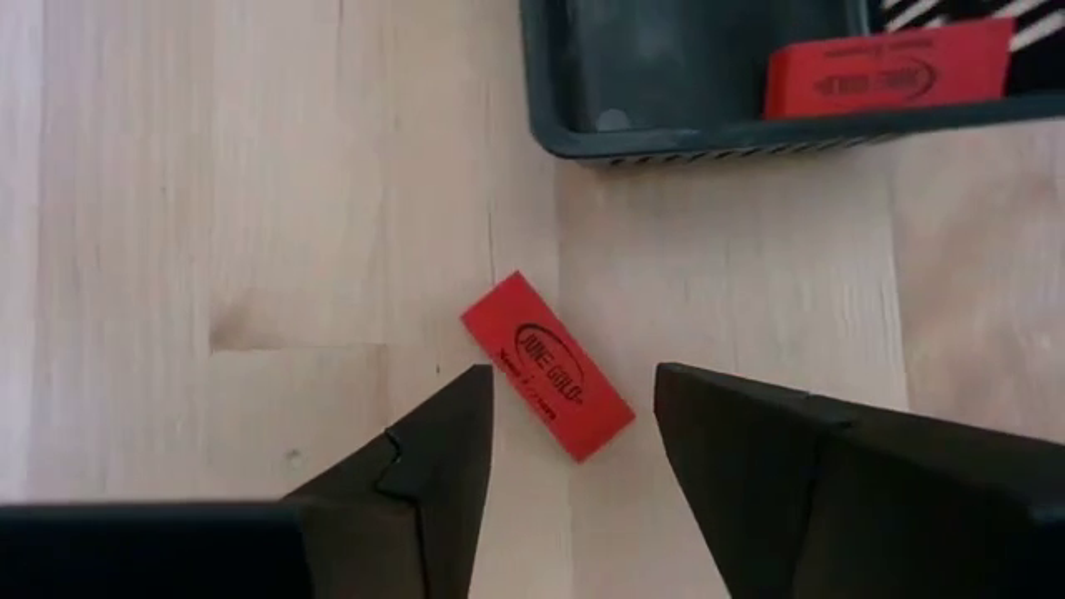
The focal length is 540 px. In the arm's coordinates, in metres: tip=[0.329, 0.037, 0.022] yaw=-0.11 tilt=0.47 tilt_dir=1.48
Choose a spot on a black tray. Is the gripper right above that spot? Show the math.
Black tray: pixel (644, 67)
Going straight down, the gripper lands at: (572, 382)
Error right in the picture ≈ 0.020 m
Error up in the picture ≈ 0.087 m
Picture right, in the arm's axes = (cos(yaw), sin(yaw)) = (cos(-0.11), sin(-0.11)) = (0.994, -0.110)
Picture up, in the arm's axes = (-sin(yaw), cos(yaw)) = (0.110, 0.994)
Move = error right * picture right + error up * picture up = 0.020 * (0.994, -0.110) + 0.087 * (0.110, 0.994) = (0.029, 0.084) m
Target = tip + move = (0.329, 0.037) + (0.029, 0.084) = (0.358, 0.121) m
Length of the move = sqrt(0.029^2 + 0.084^2) = 0.089 m
Lined up (within 0.02 m)? 0.089 >= 0.02, so no
